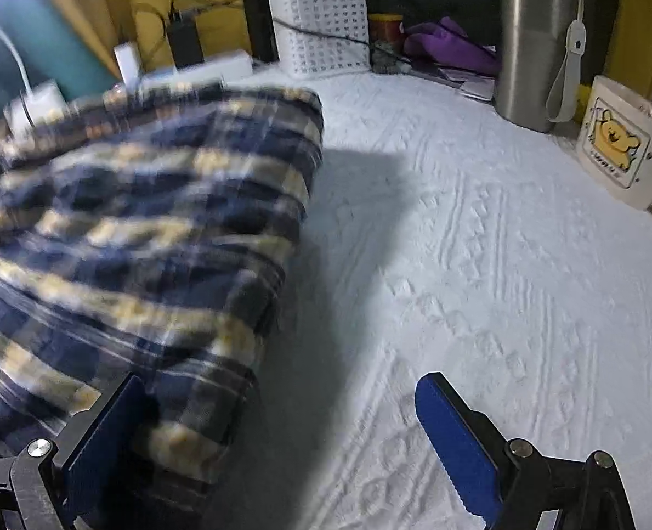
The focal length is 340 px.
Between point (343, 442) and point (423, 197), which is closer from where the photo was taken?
point (343, 442)

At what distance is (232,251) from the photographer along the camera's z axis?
13.2 cm

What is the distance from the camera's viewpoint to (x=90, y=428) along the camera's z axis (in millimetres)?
63

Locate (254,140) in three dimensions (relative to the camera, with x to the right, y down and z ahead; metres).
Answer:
(-0.036, -0.066, 0.166)

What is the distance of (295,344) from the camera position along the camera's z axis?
0.140 meters

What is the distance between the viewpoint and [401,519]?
0.093 meters

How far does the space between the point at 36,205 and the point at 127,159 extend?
2.60 inches

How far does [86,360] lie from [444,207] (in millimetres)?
199

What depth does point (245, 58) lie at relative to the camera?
364mm

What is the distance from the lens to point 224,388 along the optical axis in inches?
3.97

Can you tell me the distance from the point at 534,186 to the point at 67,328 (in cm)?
29.1

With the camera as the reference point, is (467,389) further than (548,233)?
No

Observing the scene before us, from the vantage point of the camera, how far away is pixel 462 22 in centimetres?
37.4

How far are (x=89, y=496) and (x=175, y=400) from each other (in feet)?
0.144

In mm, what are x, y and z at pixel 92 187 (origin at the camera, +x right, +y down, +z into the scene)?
(-125, -44, 148)

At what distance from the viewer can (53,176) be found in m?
0.146

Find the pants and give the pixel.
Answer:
[129, 246]

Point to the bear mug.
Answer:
(624, 146)

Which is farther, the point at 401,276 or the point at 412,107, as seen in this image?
the point at 412,107
